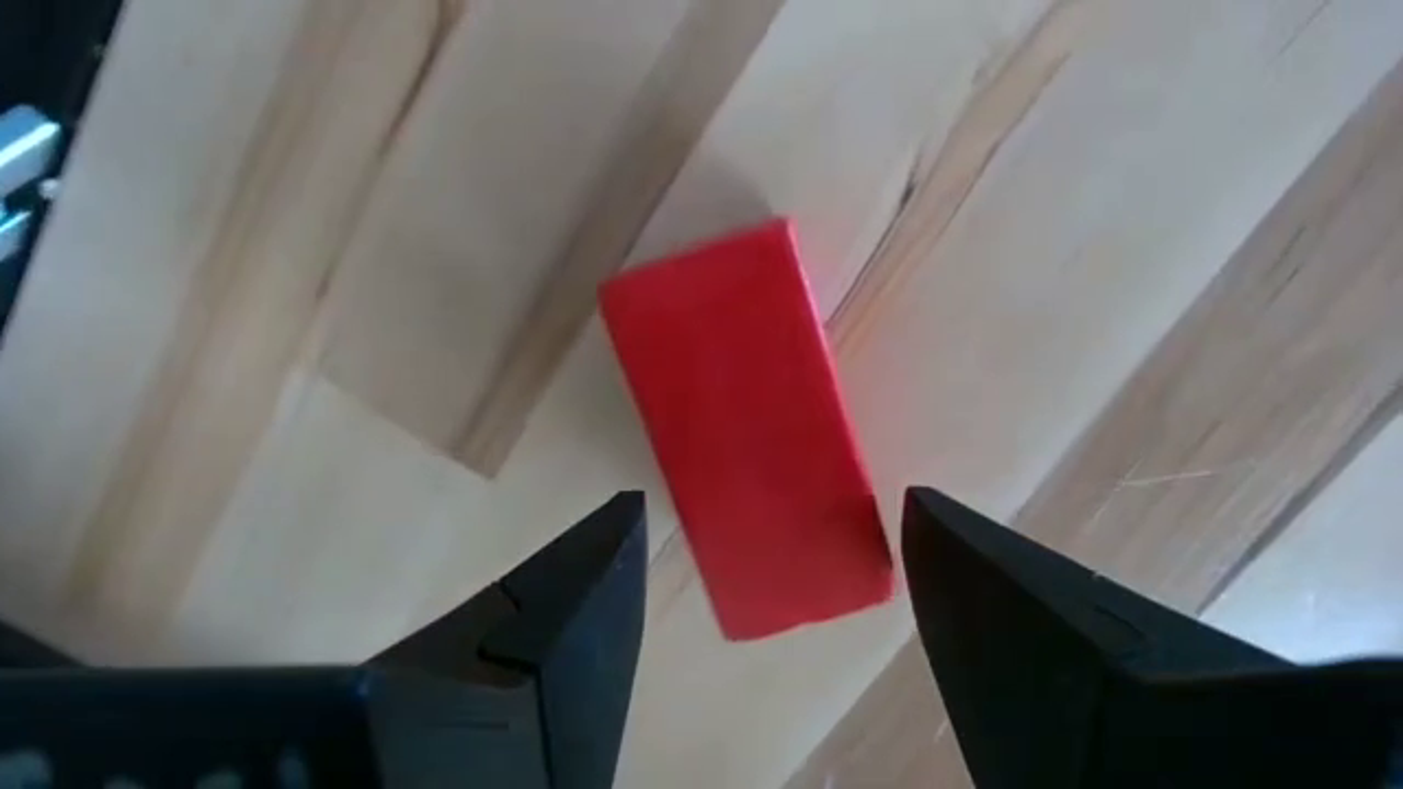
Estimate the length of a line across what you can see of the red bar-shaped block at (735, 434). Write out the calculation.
Physical span ≈ 2.9 cm
Endpoints: (656, 458), (843, 402)
Apparent span = sqrt((843 - 656)^2 + (458 - 402)^2) = 195 px
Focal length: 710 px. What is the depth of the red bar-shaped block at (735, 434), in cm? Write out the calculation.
Depth = focal length * physical span / apparent span = 710 * 2.9 / 195 = 10.6 cm
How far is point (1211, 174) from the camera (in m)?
0.120
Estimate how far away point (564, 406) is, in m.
0.138
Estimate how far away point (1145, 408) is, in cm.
13.1
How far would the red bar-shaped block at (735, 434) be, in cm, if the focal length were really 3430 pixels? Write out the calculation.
Depth = focal length * physical span / apparent span = 3430 * 2.9 / 195 = 51.0 cm
